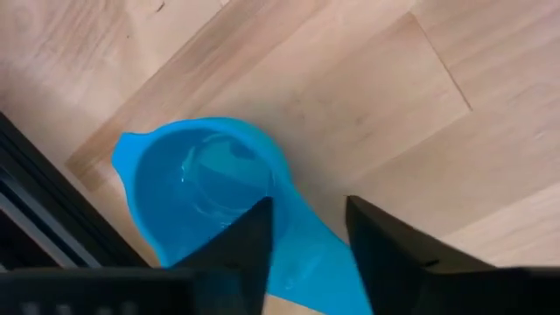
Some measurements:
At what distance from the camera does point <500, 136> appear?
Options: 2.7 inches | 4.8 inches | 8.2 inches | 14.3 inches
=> 4.8 inches
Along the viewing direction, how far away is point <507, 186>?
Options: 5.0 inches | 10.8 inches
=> 5.0 inches
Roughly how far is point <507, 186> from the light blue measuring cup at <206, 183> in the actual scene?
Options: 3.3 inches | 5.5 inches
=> 5.5 inches
